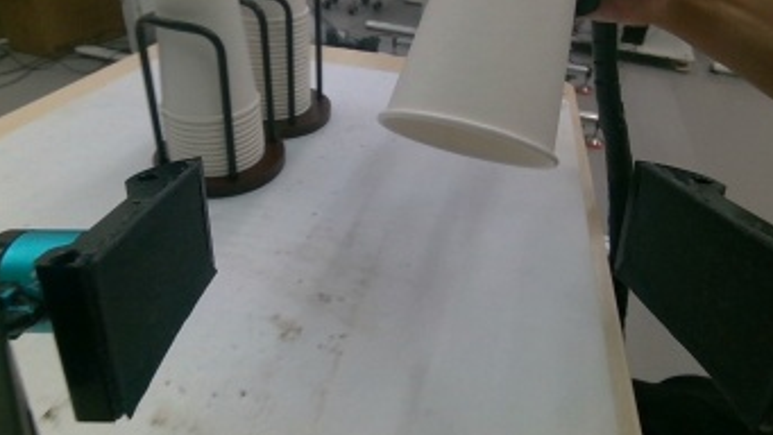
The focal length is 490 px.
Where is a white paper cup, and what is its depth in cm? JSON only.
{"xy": [474, 103], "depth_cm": 16.5}
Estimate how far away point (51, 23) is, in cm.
217.1
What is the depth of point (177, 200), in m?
0.09
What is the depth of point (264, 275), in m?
0.31
